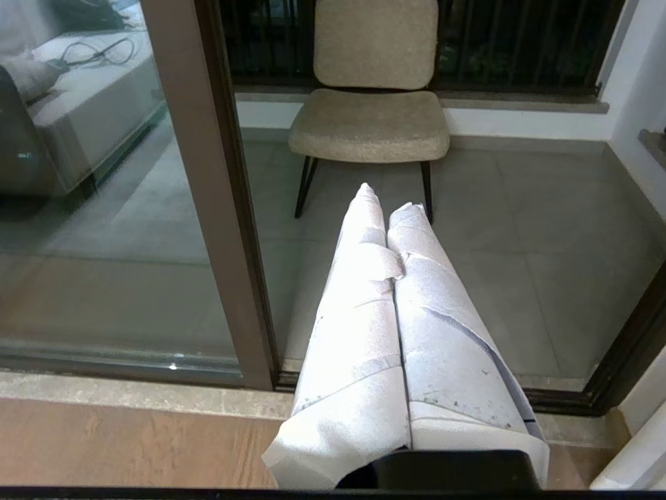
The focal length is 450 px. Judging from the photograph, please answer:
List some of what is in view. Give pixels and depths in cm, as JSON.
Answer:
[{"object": "door", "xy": [214, 207], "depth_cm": 89.5}]

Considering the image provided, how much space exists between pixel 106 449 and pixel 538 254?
1.586 metres

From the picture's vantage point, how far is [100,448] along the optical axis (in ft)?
3.890

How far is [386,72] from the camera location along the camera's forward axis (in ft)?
6.650

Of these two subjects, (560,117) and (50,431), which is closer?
(50,431)

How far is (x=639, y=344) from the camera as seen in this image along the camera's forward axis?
101.8 centimetres

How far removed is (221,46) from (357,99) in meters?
1.372

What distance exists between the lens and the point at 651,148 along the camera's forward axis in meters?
1.838

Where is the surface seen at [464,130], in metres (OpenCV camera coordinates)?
(0.686, -0.622, 2.329)

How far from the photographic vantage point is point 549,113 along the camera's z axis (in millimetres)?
2200

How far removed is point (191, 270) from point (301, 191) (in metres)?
0.988

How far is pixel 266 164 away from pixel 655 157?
171.0 cm

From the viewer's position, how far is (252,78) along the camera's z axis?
240.3cm

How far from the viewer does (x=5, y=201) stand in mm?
969

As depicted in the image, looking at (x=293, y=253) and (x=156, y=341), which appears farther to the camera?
(x=293, y=253)

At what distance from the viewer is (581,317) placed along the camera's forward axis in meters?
1.514

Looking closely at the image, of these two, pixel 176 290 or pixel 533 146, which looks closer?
pixel 176 290

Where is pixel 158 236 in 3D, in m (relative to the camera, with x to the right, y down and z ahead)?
(-0.380, -0.028, 0.990)
